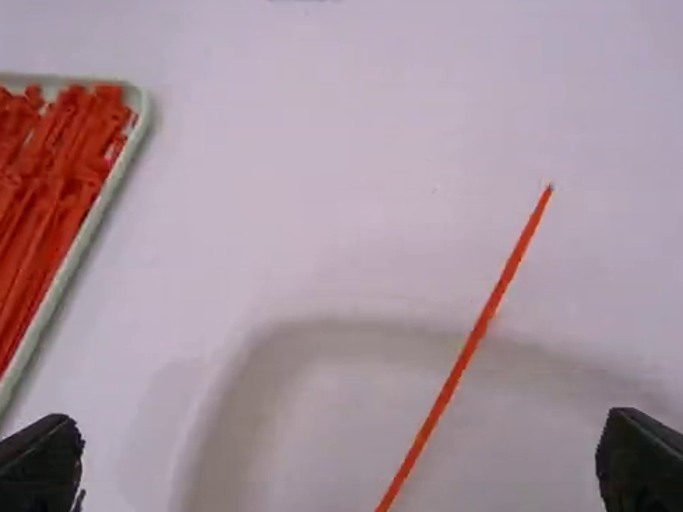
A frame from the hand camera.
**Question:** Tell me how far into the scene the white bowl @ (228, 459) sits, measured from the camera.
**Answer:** Roughly 22.7 cm.

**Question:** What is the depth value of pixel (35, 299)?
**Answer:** Roughly 29.3 cm.

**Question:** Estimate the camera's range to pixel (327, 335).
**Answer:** Roughly 25.2 cm.

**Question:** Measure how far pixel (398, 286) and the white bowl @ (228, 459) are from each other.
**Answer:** Roughly 10.9 cm.

